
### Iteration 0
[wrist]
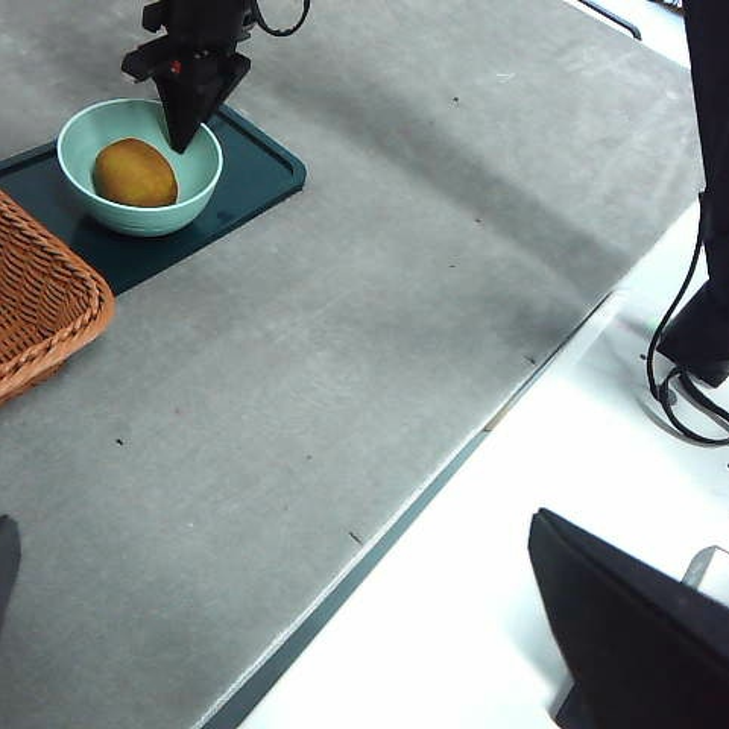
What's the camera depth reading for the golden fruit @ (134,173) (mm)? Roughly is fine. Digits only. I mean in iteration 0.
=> 514

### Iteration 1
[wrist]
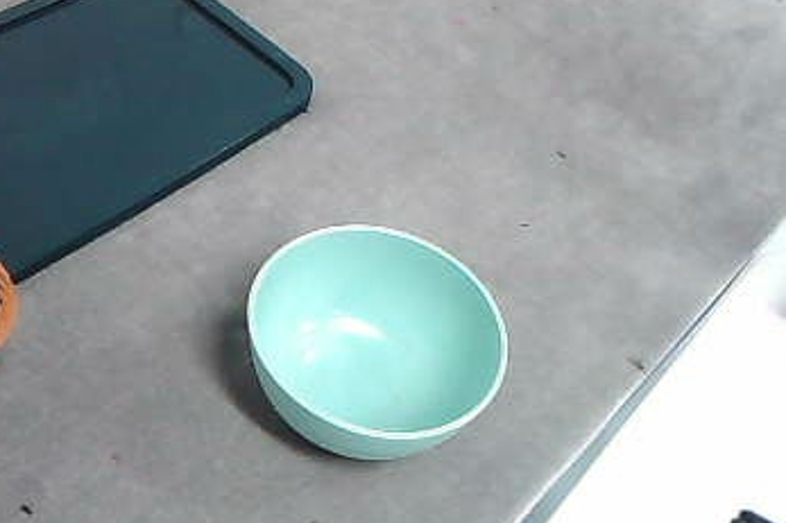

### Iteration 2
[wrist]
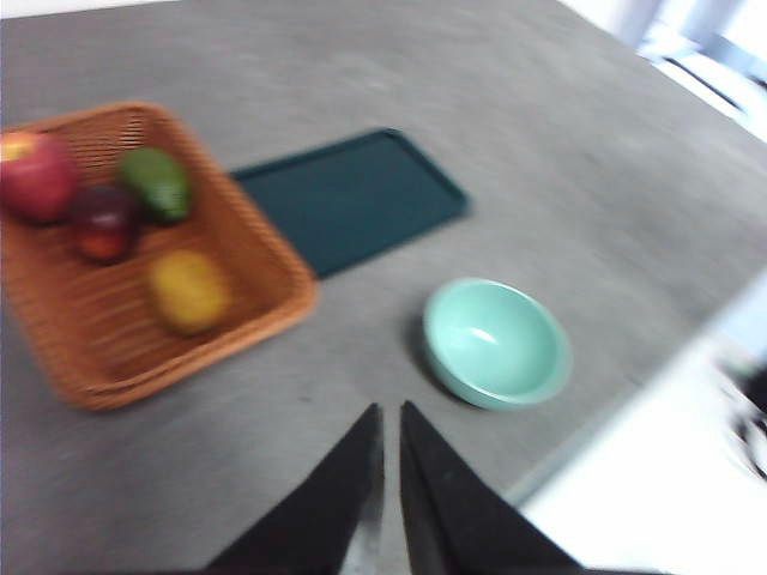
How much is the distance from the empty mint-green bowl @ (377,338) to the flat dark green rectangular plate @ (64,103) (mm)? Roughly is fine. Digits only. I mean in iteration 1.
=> 226
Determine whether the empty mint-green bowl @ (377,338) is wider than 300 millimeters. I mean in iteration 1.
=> no
